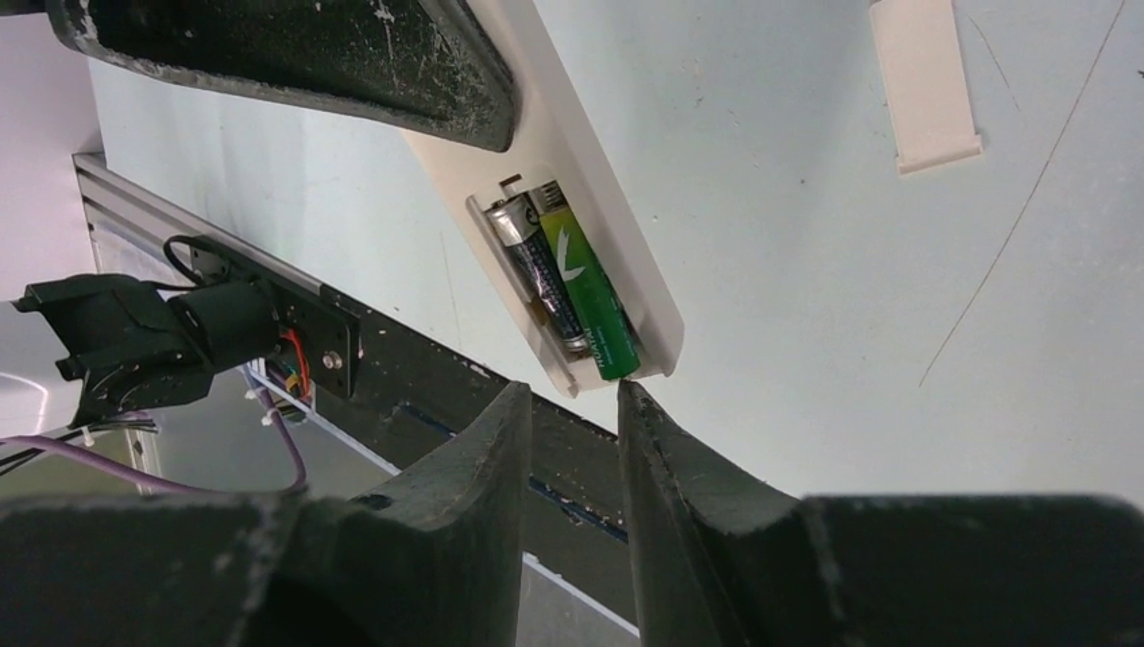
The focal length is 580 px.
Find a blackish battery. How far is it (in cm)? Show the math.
Location: (514, 219)
Edges: (504, 201), (587, 347)
Size in pixels = √((587 − 504)² + (347 − 201)²) = 168 px
True size ≈ 4.2 cm
Distance from the camera = focal length × true size ÷ size in pixels = 580 × 4.2 ÷ 168 = 14.5 cm
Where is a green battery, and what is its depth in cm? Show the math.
Location: (598, 309)
Edges: (549, 186), (625, 376)
Size in pixels = √((625 − 549)² + (376 − 186)²) = 205 px
True size ≈ 4.8 cm
Distance from the camera = focal length × true size ÷ size in pixels = 580 × 4.8 ÷ 205 = 13.6 cm
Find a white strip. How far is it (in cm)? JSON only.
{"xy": [915, 30], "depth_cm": 20.1}
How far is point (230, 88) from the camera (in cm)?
11.5
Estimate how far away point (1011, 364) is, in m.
0.217
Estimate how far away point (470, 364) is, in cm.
36.9
